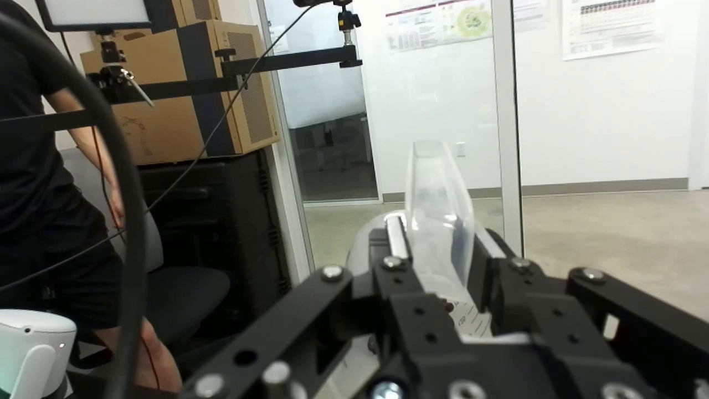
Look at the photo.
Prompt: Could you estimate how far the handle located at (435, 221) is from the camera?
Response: 0.16 meters.

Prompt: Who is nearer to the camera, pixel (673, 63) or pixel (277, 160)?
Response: Pixel (277, 160).

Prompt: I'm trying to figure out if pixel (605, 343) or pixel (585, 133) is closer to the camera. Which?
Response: Pixel (605, 343).

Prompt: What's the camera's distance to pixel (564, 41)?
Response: 3.24 meters.

